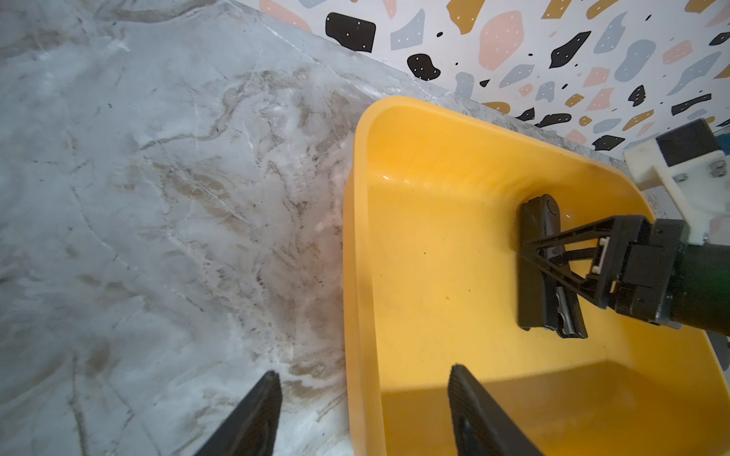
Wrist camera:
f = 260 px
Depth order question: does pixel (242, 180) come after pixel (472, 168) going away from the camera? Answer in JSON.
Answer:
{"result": false}
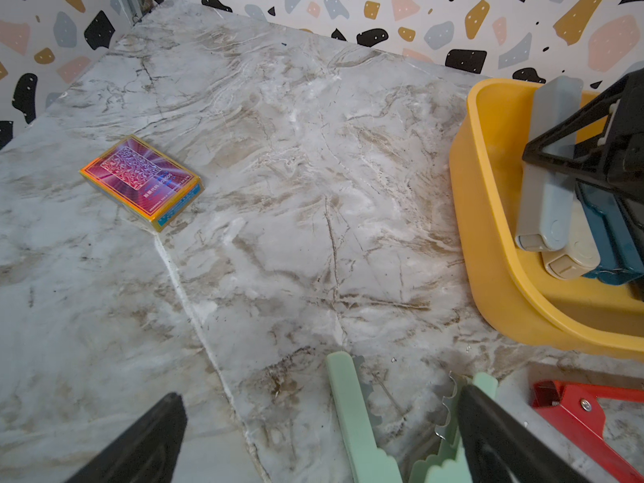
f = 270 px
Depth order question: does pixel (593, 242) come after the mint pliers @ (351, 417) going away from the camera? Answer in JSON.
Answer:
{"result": true}
